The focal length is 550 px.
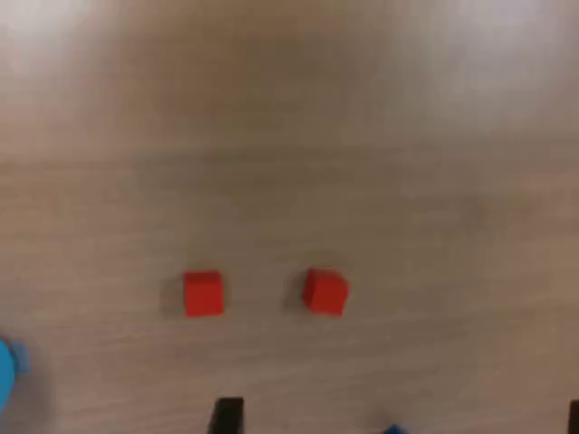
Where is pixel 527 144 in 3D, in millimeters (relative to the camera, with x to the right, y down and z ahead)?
(182, -57, 424)

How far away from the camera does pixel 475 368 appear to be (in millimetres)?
464

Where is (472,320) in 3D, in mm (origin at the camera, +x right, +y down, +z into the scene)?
(149, 83, 452)

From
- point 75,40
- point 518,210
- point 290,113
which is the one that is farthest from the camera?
point 518,210

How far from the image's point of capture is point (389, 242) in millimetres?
421

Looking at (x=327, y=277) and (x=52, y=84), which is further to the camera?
(x=327, y=277)

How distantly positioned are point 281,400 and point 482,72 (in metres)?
0.290

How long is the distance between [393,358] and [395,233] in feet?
0.342

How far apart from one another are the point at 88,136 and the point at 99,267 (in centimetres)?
8.9

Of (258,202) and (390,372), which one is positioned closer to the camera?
(258,202)

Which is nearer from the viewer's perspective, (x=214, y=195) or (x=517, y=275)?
(x=214, y=195)

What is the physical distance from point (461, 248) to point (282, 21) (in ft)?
0.715

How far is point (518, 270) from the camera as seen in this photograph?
44.9 cm

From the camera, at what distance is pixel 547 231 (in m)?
0.446

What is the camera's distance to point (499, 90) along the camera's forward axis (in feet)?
1.345

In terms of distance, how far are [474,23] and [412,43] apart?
0.155ft

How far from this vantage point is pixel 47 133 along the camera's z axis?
1.172 feet

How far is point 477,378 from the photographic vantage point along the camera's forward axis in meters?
0.466

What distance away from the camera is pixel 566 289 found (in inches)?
18.21

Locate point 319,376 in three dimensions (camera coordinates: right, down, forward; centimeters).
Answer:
(2.5, 12.4, 43.6)

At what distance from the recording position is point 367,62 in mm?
387

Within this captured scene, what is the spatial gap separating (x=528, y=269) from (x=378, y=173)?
0.155 m

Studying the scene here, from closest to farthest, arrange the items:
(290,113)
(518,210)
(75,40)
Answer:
1. (75,40)
2. (290,113)
3. (518,210)
